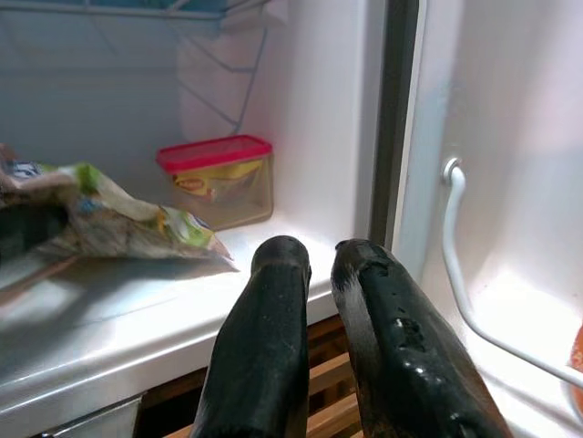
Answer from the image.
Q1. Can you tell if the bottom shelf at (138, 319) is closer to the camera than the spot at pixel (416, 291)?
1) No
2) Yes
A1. 1) No

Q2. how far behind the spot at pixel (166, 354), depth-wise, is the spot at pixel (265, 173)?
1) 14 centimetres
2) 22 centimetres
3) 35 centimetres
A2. 1) 14 centimetres

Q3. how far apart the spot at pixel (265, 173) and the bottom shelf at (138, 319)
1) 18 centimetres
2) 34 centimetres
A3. 1) 18 centimetres

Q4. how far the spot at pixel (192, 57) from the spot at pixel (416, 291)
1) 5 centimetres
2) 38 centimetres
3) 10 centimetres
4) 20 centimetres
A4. 2) 38 centimetres

